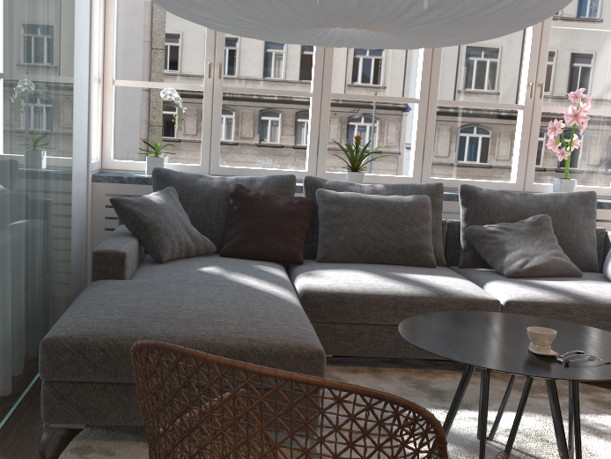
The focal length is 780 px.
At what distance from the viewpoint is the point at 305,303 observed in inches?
142

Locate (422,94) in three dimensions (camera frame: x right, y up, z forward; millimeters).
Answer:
(743, 859, 5078)

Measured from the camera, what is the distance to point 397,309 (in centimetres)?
365

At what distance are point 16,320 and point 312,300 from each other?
133 cm

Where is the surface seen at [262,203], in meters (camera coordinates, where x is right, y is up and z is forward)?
(-0.24, 0.14, 4.28)

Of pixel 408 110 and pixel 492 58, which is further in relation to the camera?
pixel 408 110

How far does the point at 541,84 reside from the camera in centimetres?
510

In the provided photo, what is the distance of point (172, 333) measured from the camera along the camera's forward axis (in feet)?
8.66

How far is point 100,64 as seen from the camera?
4781mm

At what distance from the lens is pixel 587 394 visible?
12.0ft

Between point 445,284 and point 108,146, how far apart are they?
2334mm

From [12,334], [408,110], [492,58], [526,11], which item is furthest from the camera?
[408,110]

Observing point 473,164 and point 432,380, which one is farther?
point 473,164

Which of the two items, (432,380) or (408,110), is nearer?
(432,380)

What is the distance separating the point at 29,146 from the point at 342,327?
1.61 meters

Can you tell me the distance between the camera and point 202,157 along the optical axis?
16.3 ft

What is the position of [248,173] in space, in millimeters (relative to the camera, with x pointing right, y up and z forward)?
(-367, 356, 5021)

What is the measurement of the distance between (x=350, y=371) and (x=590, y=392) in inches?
43.8

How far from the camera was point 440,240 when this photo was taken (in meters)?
4.51

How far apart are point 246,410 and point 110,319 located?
148cm

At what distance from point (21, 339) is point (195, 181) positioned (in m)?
1.61

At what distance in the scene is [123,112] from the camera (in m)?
60.6

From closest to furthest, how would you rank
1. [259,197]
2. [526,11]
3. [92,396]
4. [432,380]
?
[526,11] → [92,396] → [432,380] → [259,197]
